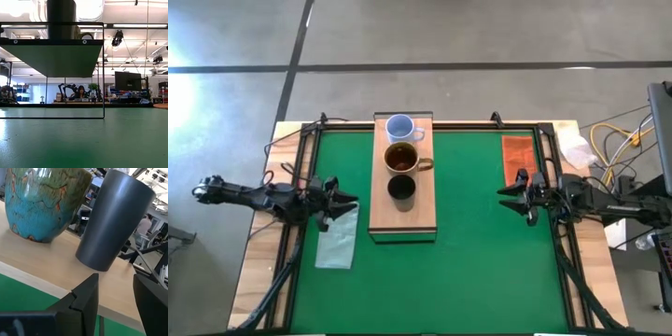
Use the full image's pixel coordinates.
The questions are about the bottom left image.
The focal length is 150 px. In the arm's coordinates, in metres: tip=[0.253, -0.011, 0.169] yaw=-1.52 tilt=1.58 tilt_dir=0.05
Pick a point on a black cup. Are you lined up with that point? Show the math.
Black cup: at (113, 220)
Where the gripper would land if it went straight down: (88, 326)
Gap right in the picture ≈ -0.010 m (as if seen from straight overhead; perspective puts the point's pixel right of the landing spot)
Gap up in the picture ≈ 0.112 m
Picture right, in the arm's axes = (cos(yaw), sin(yaw)) = (cos(-1.52), sin(-1.52)) = (0.051, -0.999)
Picture up, in the arm's axes = (-sin(yaw), cos(yaw)) = (0.999, 0.051)
Move = gap right · picture right + gap up · picture up = -0.010 · (0.051, -0.999) + 0.112 · (0.999, 0.051) = (0.111, 0.016) m
New position = tip + move = (0.253, -0.011) + (0.111, 0.016) = (0.364, 0.005) m
Distance to move = √(0.111² + 0.016²) = 0.112 m
Lined up (within 0.02 m)? 0.112 ≥ 0.02, so no
